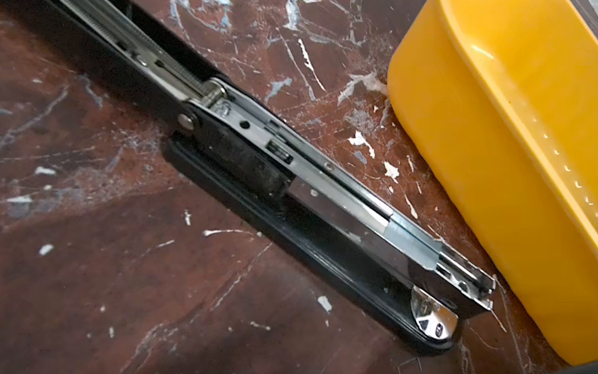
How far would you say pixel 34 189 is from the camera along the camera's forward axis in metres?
0.138

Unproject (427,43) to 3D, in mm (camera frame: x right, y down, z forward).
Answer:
(65, -66, 182)

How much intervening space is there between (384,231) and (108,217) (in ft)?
0.327

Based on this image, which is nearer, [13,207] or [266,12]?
[13,207]

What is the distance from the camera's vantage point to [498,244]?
187 millimetres

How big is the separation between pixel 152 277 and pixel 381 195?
11.2cm

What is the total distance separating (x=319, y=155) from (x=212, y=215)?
4.8 cm

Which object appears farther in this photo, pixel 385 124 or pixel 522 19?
pixel 522 19

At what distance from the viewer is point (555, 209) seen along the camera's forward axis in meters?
0.151

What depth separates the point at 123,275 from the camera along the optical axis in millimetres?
136

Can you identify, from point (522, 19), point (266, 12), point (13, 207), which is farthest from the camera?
point (522, 19)

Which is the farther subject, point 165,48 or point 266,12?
point 266,12

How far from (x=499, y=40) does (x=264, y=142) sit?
0.230 meters

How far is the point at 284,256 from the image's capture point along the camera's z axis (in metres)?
0.159

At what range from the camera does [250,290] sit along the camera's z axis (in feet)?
0.485

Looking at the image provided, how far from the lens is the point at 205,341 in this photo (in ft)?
0.441

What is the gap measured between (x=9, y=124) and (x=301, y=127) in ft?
0.356

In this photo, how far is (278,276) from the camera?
0.506 ft

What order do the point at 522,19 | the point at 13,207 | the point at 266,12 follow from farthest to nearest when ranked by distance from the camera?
the point at 522,19 > the point at 266,12 > the point at 13,207

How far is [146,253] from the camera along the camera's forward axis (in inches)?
5.56

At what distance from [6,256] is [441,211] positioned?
0.187 m

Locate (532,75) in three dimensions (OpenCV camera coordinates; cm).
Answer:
(18.4, -8.2, 27.2)

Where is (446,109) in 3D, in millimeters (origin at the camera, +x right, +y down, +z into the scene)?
(75, -36, 181)
